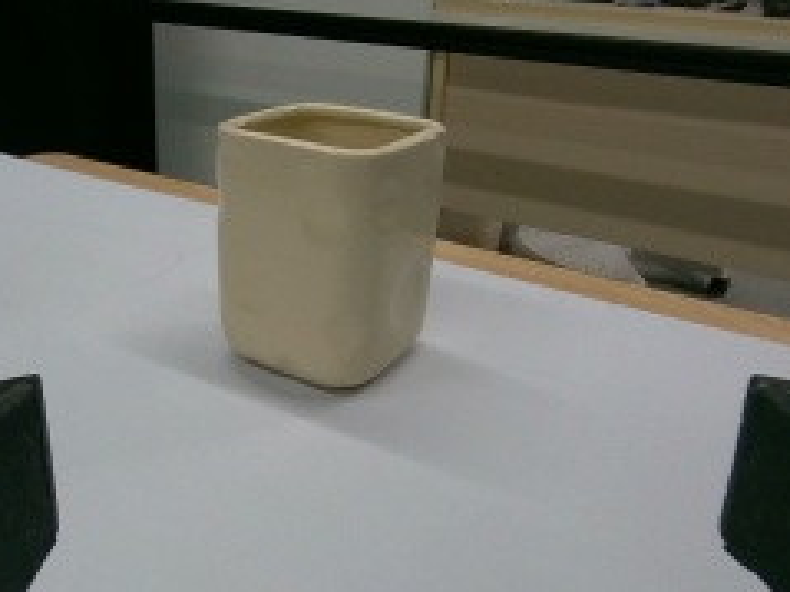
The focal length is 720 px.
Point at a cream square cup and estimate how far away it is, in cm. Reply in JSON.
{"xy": [325, 167], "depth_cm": 26.7}
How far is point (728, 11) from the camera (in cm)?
128.3
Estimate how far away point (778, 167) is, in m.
1.209
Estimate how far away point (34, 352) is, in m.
0.341
